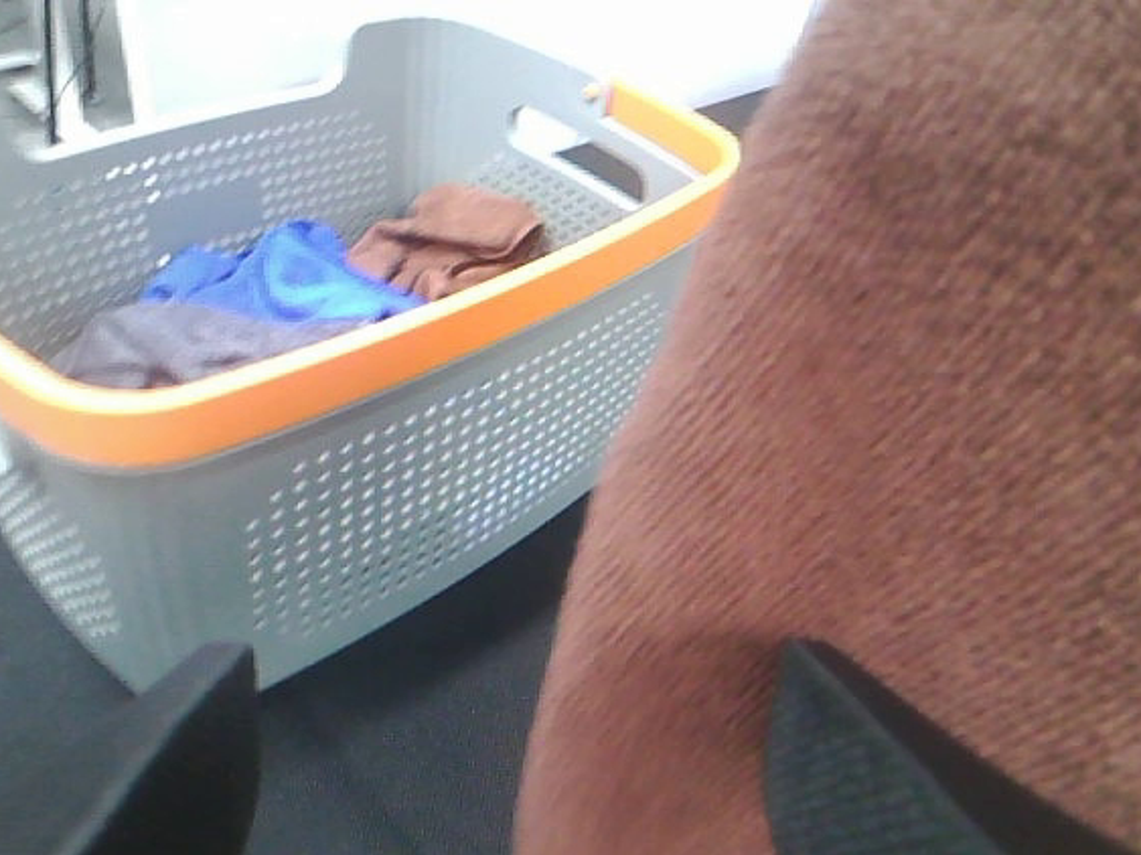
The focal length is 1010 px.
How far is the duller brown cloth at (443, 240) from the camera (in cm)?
61.0
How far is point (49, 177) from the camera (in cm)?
49.6
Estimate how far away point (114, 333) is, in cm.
52.0
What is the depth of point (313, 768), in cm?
42.1
